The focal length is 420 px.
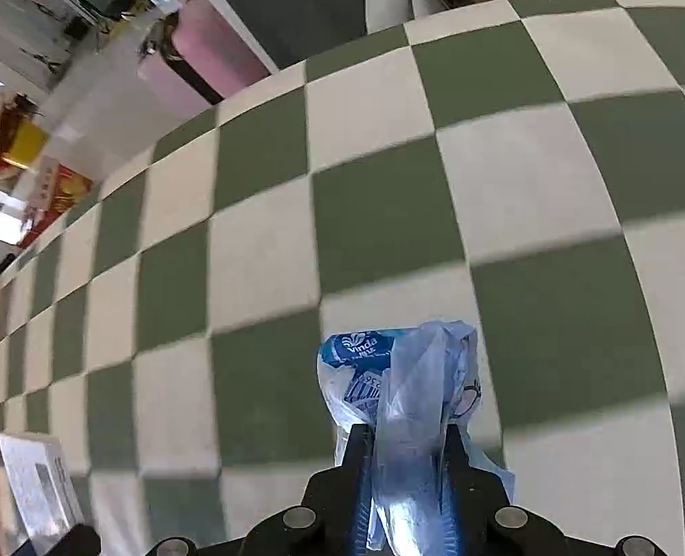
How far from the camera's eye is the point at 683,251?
13.9 centimetres

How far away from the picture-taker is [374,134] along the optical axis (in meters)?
0.220

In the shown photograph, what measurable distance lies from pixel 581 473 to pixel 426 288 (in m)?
0.107

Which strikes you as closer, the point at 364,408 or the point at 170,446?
the point at 364,408

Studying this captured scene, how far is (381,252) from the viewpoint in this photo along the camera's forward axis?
0.200 metres

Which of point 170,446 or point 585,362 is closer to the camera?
point 585,362

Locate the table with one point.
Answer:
(542, 175)

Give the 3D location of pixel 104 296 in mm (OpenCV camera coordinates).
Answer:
(-183, 8, 280)

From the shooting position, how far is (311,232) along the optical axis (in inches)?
8.60

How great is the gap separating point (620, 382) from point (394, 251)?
0.390 ft

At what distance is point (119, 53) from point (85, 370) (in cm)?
318.2

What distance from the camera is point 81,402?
0.865 ft

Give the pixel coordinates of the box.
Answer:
[36, 486]

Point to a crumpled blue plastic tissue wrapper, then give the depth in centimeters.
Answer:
(407, 385), 10.9 centimeters

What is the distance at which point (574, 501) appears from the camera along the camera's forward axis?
0.430 feet

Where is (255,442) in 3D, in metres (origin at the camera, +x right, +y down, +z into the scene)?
(-0.047, 0.083, 0.200)

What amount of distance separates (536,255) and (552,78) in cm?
10.7

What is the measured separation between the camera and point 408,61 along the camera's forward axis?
23.0cm

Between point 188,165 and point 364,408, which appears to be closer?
point 364,408

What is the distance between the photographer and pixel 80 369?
0.272 m
